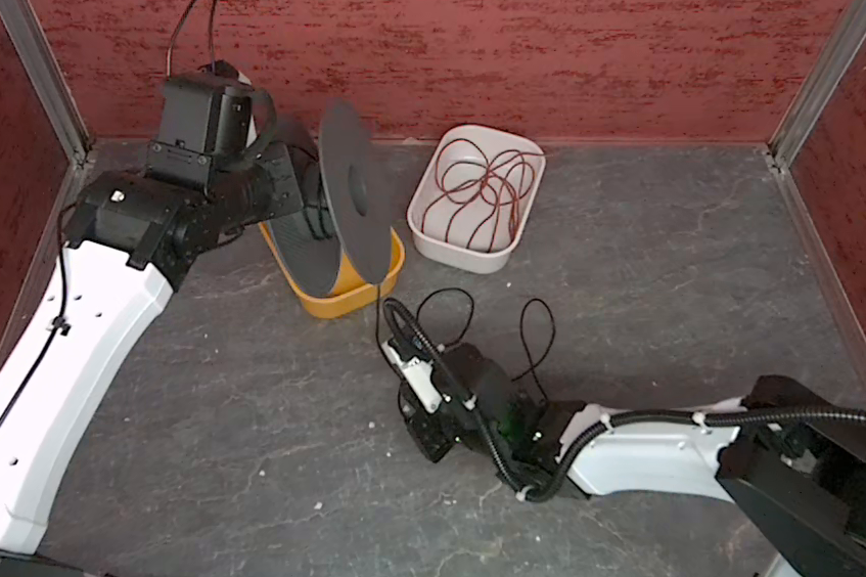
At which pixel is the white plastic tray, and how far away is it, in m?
(476, 185), 1.179 m
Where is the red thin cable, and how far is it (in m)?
(483, 188), 1.175 m
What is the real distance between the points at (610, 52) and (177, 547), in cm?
88.8
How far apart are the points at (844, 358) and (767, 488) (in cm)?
65.6
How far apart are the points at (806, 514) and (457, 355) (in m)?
0.335
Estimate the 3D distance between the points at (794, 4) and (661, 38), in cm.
18.6
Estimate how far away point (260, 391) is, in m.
0.962
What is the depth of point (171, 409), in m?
0.951
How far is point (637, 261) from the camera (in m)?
1.096
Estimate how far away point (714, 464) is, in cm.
50.8
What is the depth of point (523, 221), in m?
1.062
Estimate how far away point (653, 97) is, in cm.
119.0
